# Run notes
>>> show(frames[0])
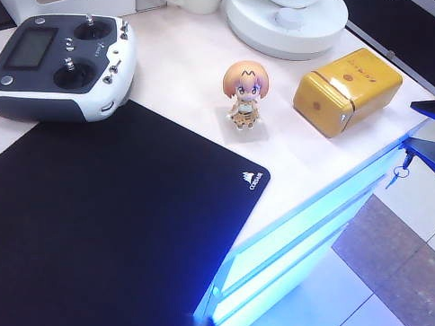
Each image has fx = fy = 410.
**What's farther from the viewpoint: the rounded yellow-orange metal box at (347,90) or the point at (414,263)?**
the point at (414,263)

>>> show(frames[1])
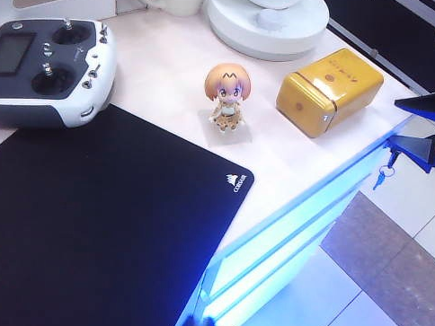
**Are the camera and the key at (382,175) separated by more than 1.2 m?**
no

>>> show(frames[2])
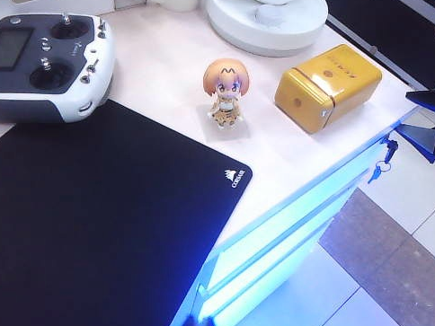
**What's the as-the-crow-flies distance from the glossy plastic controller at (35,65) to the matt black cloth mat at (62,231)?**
approximately 0.201 m

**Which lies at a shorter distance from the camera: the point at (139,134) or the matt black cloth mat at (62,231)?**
the matt black cloth mat at (62,231)

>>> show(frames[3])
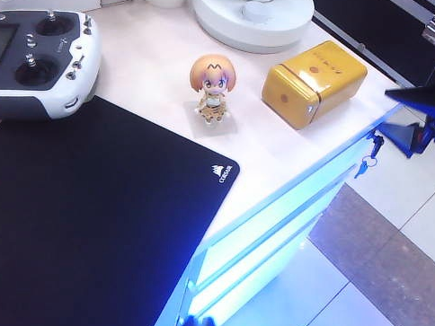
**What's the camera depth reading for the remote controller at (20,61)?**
approximately 0.482 m

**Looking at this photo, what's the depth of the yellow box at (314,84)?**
approximately 0.541 m

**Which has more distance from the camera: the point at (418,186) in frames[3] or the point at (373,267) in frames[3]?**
the point at (418,186) in frames[3]

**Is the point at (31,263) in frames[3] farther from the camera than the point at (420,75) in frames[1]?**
no

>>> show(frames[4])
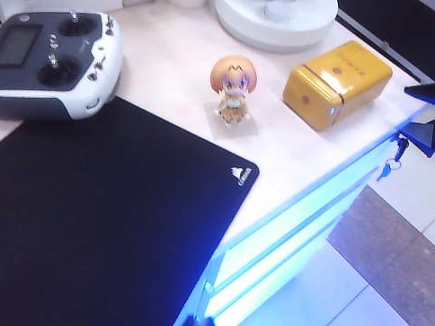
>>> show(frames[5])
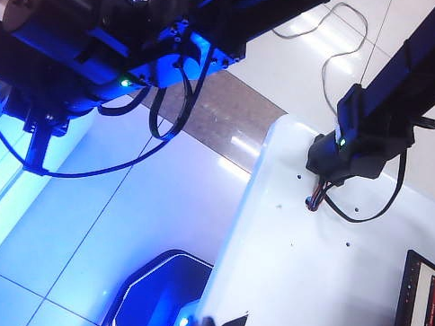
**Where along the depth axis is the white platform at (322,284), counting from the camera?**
approximately 0.480 m

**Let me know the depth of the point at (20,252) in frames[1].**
approximately 0.401 m

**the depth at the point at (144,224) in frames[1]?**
approximately 0.438 m

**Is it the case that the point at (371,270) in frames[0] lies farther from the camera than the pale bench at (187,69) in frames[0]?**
yes

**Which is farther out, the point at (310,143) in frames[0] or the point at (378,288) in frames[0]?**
the point at (378,288) in frames[0]

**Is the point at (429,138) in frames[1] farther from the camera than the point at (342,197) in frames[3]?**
no

